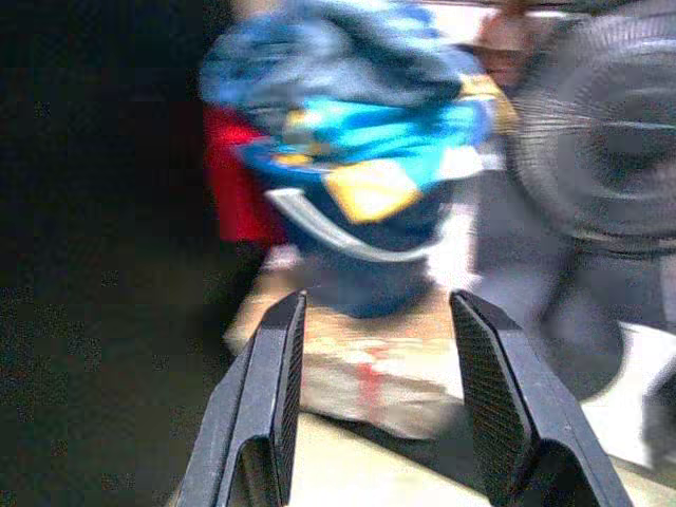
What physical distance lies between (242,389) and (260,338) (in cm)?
1.2

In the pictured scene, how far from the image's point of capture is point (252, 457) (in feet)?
0.223

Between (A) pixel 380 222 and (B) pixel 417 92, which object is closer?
(B) pixel 417 92

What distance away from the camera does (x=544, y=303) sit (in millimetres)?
837

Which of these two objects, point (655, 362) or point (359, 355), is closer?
point (359, 355)

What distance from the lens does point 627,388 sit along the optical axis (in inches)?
30.74

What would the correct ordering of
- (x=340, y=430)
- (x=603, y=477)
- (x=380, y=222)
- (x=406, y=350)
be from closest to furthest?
(x=603, y=477) → (x=380, y=222) → (x=406, y=350) → (x=340, y=430)

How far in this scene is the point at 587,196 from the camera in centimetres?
57.3

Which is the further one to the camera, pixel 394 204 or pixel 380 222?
pixel 380 222

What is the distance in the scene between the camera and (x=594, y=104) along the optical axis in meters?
0.536

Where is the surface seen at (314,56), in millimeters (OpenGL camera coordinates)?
(-24, 185, -407)

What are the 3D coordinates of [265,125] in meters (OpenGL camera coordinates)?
(-0.081, 0.137, -0.469)

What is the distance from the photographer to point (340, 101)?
0.401 metres

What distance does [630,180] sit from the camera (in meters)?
0.544

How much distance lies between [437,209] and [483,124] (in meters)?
0.106

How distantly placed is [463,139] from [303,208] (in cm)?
18.0

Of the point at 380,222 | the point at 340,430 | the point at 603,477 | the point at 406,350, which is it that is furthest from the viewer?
the point at 340,430

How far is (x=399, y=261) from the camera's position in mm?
501

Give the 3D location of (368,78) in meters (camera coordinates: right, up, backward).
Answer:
(0.027, 0.160, -0.399)

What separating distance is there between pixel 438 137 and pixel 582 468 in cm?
38.8

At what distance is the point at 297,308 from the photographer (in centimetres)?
9.7

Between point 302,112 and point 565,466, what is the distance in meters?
0.416

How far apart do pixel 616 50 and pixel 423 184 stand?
1.100 feet
